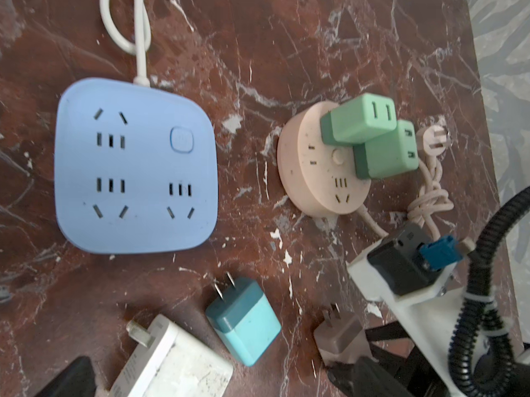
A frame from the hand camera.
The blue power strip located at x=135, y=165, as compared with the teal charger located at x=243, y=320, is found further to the left in the image.
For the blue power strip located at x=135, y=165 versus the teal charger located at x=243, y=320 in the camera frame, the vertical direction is up.
